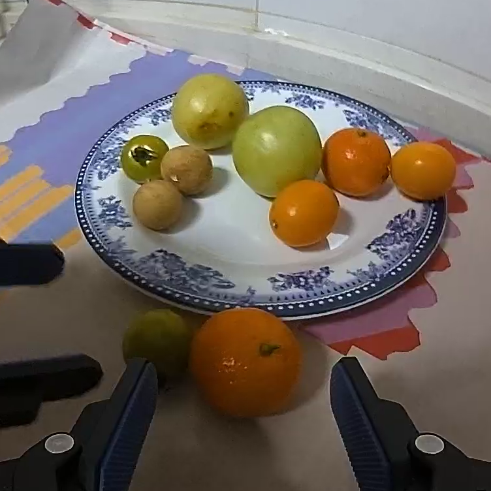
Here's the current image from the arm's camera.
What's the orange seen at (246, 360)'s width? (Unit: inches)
about 1.5 in

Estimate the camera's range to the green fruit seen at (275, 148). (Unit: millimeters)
about 197 mm

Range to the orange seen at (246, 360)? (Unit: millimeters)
about 128 mm

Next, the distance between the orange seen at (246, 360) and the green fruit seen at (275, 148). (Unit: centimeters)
about 11.3 cm

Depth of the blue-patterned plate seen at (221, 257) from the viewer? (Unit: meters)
about 0.193 m

